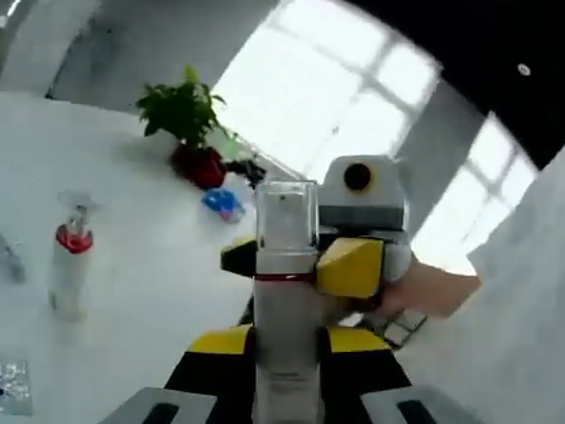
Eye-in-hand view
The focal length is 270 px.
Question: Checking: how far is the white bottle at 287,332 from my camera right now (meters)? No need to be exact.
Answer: around 0.1 m

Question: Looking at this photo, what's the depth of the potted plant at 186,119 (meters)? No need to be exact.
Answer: around 0.9 m

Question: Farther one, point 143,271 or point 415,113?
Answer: point 415,113

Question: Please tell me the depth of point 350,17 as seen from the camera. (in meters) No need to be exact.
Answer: around 2.1 m

